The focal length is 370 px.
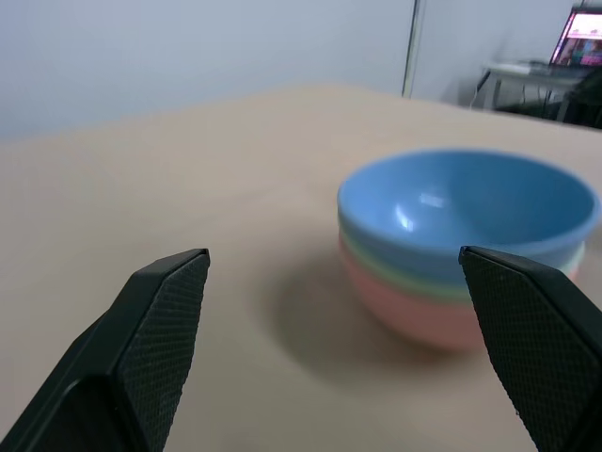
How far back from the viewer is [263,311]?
0.824ft

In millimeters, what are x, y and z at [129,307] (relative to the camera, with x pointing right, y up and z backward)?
(-31, -15, -67)

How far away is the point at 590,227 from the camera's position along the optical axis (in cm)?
17.7

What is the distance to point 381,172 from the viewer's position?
10.19 inches

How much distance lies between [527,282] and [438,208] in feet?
0.669

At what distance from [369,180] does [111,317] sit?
209 millimetres

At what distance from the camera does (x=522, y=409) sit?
73mm

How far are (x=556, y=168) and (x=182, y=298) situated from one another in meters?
0.236

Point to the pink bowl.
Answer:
(414, 315)

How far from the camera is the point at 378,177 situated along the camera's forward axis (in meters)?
0.258

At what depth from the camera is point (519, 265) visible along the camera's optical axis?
0.080 m

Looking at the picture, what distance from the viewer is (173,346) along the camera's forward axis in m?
0.075

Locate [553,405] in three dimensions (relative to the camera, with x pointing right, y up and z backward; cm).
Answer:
(4.5, -3.2, -6.5)

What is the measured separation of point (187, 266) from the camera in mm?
87

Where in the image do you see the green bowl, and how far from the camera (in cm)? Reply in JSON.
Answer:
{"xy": [403, 282], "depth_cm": 17.9}

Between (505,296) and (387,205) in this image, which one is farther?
(387,205)

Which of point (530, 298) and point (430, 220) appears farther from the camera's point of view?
point (430, 220)

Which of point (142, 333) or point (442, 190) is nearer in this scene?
point (142, 333)

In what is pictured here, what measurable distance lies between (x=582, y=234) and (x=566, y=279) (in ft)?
0.429
